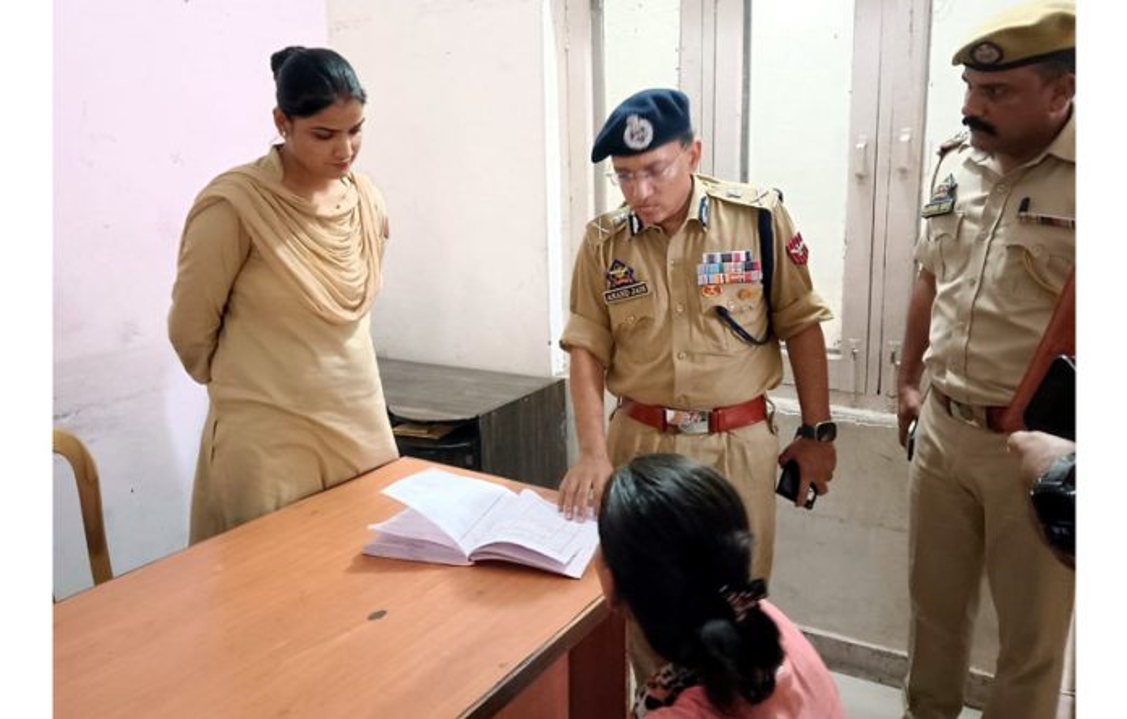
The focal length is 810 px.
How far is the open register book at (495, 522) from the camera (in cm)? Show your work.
Edges: (371, 525), (595, 550)
Real span ≈ 38.0 cm
Span in pixels = √((595 - 371)² + (550 - 525)²) = 225 px
Depth = focal length · real span / span in pixels = 810 · 38.0 / 225 = 136.8 cm
